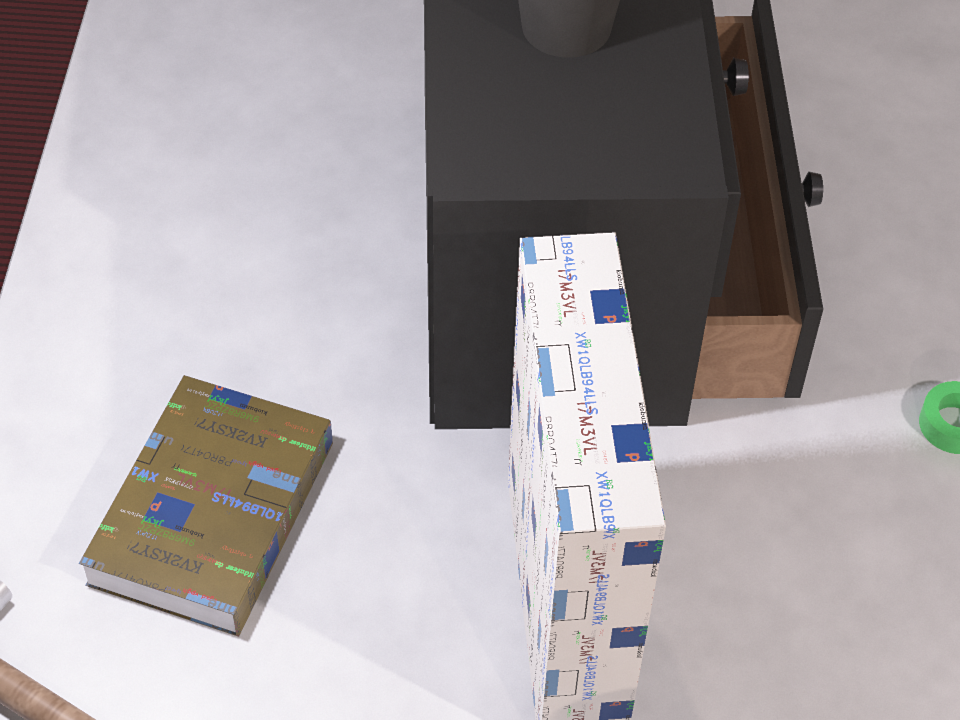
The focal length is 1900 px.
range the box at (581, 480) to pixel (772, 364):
0.37 m.
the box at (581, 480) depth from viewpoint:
1.06 m.
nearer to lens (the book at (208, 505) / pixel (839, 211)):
The book at (208, 505).
